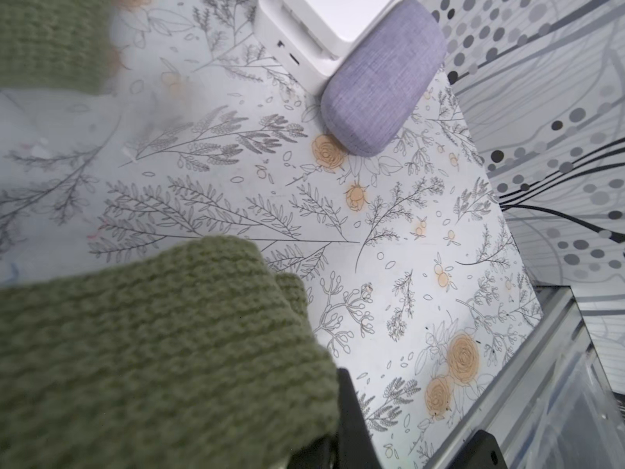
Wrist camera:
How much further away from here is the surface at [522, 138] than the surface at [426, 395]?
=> about 9.6cm
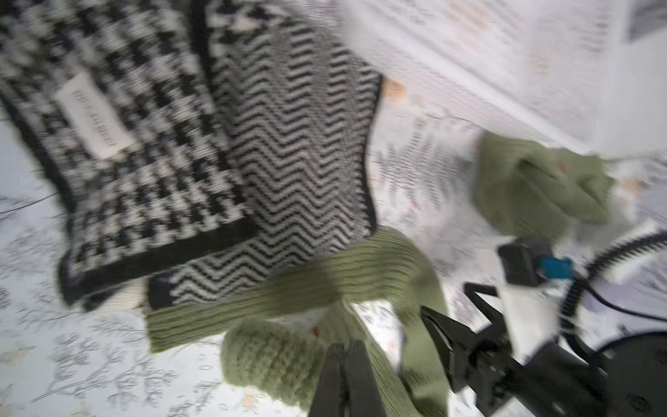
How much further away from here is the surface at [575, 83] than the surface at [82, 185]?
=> about 13.0cm
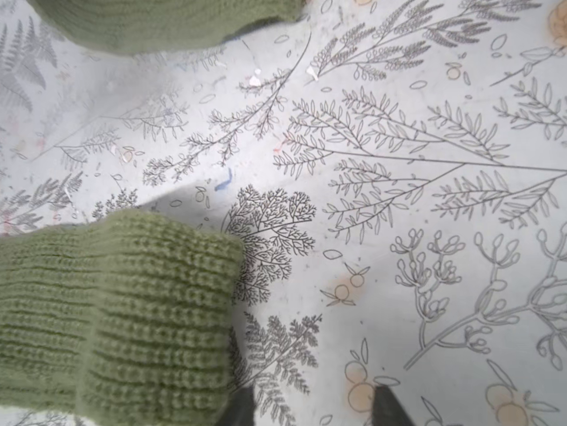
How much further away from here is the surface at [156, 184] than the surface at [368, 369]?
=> about 6.9cm
